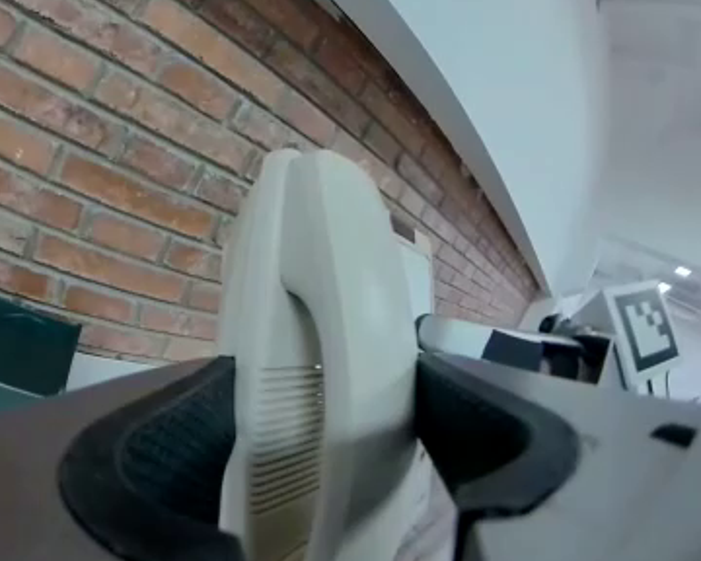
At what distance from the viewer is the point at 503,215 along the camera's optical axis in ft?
3.255

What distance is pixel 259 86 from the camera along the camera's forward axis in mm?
363

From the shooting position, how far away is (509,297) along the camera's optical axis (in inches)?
69.80

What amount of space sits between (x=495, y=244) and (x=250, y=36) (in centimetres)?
122.3

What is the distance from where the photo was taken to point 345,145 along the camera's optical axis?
0.513 metres

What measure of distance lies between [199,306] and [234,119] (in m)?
0.318

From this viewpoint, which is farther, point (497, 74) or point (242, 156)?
point (497, 74)

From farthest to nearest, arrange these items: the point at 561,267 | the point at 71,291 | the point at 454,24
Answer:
the point at 561,267 → the point at 454,24 → the point at 71,291

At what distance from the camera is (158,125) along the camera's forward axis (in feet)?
1.009

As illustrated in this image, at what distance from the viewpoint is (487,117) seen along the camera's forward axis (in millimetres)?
541

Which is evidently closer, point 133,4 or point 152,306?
point 133,4

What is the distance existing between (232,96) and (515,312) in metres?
2.285

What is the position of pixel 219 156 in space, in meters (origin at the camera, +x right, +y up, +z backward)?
(-0.195, 0.177, -0.381)

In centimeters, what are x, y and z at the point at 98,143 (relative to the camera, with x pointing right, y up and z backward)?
(-32.2, 15.9, -27.0)

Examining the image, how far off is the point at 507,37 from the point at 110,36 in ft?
2.472

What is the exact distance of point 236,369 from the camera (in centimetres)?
8.6

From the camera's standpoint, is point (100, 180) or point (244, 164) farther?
point (244, 164)

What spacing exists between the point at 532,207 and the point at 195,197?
42.68 inches

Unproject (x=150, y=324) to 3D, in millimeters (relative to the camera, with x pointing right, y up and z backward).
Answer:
(-326, -86, -437)

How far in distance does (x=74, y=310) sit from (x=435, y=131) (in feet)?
2.685

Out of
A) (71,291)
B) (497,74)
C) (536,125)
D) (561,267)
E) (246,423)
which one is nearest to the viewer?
(246,423)

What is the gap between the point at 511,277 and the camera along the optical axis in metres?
1.624

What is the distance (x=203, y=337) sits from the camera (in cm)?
51.5
